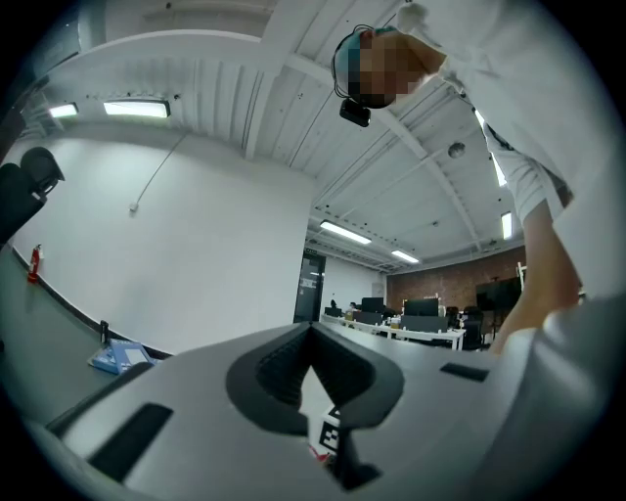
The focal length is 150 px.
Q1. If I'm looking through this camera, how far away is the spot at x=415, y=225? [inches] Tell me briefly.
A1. Measured from the camera, the spot at x=415, y=225 is 109.4in away.

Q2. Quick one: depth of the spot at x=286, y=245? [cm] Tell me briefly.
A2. Measured from the camera, the spot at x=286, y=245 is 157.8cm away.

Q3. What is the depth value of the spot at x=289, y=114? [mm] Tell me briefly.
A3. Along the camera's viewing axis, the spot at x=289, y=114 is 1200mm out.

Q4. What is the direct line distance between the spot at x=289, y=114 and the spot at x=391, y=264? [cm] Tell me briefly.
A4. Taking depth into account, the spot at x=289, y=114 and the spot at x=391, y=264 are 497.5cm apart.

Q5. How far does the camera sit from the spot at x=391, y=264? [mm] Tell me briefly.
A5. The distance from the camera to the spot at x=391, y=264 is 4740mm.

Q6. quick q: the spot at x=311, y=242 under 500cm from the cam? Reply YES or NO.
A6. YES

